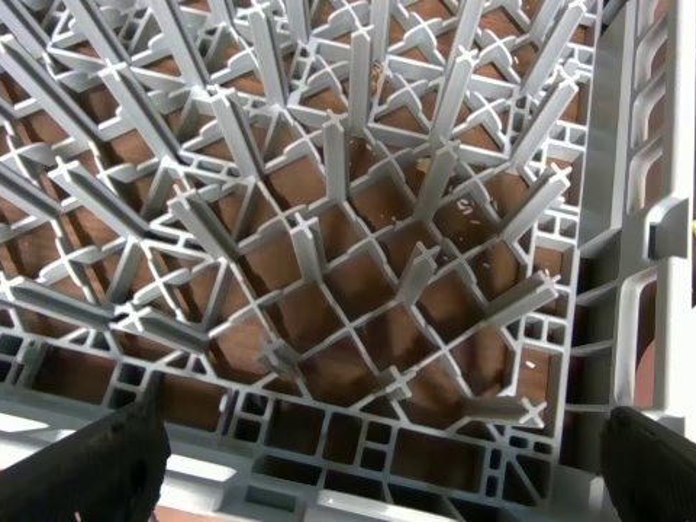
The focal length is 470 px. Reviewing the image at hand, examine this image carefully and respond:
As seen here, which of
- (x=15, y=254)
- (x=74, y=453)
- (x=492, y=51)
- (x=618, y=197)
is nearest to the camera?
(x=74, y=453)

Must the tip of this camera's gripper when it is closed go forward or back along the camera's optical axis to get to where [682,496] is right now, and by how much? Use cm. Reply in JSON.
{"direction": "back", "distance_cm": 2.7}

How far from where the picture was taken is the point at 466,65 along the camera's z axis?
0.746ft

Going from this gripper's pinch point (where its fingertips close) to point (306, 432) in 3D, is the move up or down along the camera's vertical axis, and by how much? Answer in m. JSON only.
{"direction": "down", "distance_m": 0.059}

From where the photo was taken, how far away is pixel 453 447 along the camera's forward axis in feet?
0.832

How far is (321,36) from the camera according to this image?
1.063 feet

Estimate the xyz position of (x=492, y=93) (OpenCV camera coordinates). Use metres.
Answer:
(0.098, -0.114, 0.313)

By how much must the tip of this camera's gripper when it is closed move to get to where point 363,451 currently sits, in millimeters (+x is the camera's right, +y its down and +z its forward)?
(2, 66, 152)

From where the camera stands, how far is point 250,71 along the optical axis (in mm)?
326

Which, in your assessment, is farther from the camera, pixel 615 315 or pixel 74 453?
pixel 615 315

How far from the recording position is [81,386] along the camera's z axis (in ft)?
0.875

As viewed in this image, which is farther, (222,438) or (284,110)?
(284,110)

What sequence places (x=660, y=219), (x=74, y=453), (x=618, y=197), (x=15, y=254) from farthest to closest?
(x=15, y=254) > (x=618, y=197) > (x=660, y=219) > (x=74, y=453)

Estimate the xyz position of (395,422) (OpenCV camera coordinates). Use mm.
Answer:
(26, 86, 250)

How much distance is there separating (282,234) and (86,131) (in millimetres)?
133

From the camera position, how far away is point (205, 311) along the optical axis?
281mm

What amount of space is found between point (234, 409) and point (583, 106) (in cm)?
29.8

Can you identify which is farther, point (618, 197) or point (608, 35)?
point (608, 35)

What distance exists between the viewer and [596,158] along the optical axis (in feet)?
0.933

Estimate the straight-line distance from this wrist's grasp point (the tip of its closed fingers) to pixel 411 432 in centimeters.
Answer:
17.4

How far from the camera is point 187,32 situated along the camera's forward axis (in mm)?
274

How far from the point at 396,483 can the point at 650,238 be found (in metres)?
0.175

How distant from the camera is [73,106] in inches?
10.91

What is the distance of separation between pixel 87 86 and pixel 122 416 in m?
0.301

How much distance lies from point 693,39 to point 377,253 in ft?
0.642

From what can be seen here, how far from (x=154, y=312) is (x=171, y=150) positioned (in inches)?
4.92

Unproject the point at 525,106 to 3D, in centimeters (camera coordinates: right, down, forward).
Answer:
(11.9, -10.3, 30.7)
